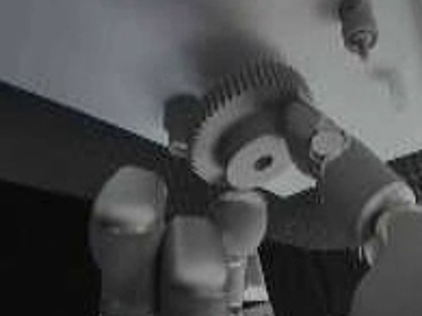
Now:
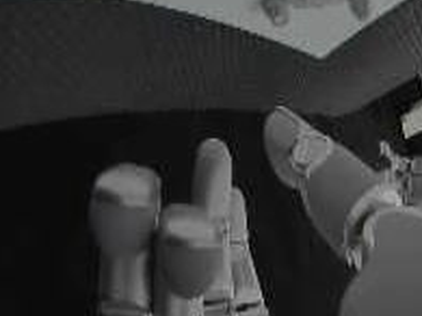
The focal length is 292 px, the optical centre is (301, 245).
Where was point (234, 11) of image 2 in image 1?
[127, 117]
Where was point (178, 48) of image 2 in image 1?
[64, 142]
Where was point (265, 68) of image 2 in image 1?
[204, 191]
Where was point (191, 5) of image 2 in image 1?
[57, 95]
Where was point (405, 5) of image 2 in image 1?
[401, 164]
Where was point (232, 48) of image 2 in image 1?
[146, 160]
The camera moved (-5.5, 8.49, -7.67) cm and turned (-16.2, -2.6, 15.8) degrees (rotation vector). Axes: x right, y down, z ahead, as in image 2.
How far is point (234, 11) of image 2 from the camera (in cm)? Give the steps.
Same point in image 1: (127, 117)
Lens distortion: too large to triangulate
Estimated depth ≈ 20.4 cm
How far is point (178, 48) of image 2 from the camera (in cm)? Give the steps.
Same point in image 1: (64, 142)
Lens distortion: too large to triangulate
Estimated depth ≈ 21.6 cm
